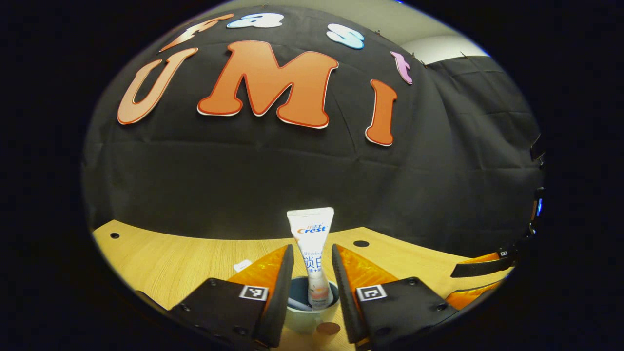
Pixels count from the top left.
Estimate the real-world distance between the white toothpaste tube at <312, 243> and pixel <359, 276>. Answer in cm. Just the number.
5.5
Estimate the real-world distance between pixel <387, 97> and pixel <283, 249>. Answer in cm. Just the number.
71.5
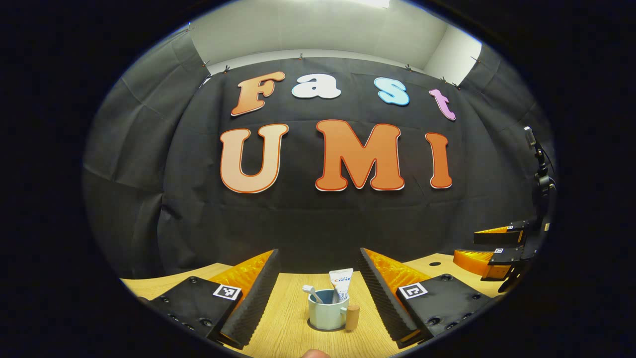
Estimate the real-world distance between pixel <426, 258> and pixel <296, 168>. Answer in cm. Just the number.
75.7
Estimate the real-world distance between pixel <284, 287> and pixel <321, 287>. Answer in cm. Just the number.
12.2
